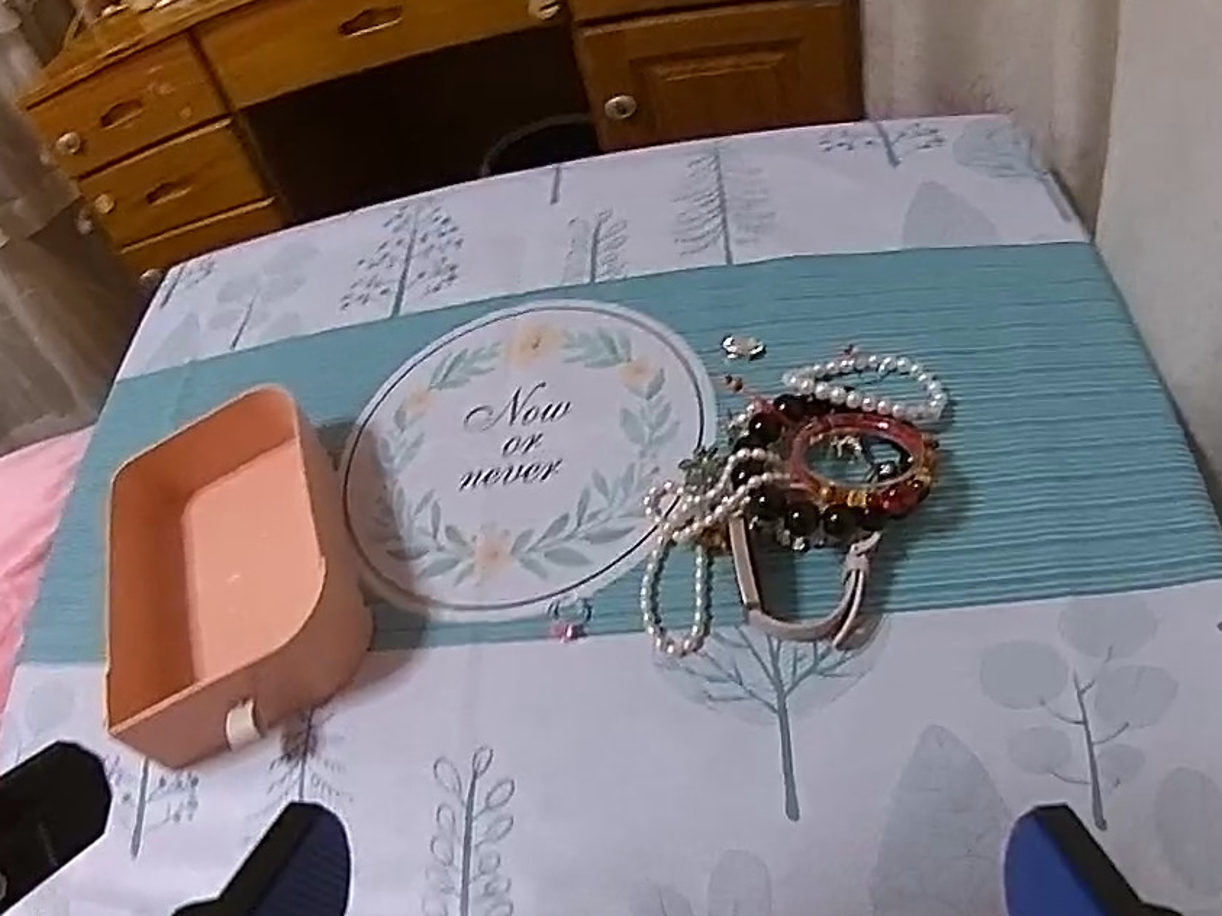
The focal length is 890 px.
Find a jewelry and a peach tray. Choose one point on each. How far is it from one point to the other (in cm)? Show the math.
Jewelry: at (911, 367), depth ≈ 42.6 cm
Peach tray: at (242, 622), depth ≈ 41.9 cm
Difference across the image ≈ 36.4 cm
Depth difference = 42.6 − 41.9 = 0.7 cm
Straight-line distance = √(difference across the image² + depth difference²) = √(36.4² + 0.7²) = 36.4 cm
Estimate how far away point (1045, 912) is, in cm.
10.2
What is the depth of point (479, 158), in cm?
143.7
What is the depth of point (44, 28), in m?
0.983
